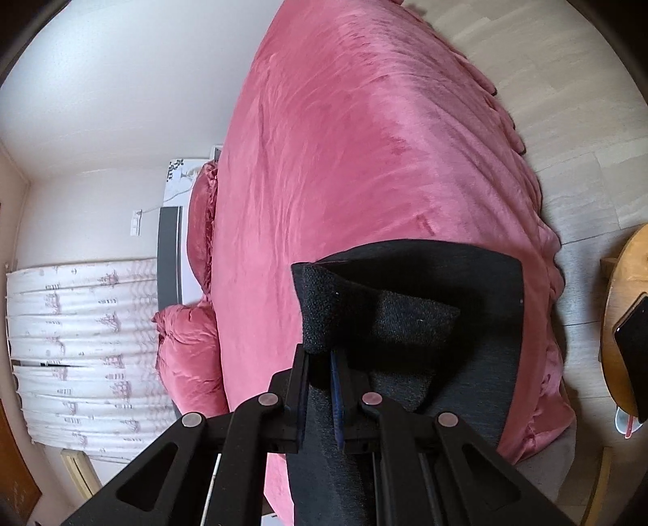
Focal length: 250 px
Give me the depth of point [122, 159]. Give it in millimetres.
approx. 1582 millimetres
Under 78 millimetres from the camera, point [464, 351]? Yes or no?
no
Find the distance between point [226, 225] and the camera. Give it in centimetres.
approx. 78.5 centimetres
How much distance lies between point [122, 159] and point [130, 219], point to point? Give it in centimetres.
approx. 62.7 centimetres
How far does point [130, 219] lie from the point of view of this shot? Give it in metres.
approx. 1.715 metres
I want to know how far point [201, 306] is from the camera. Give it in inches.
approx. 49.0 inches
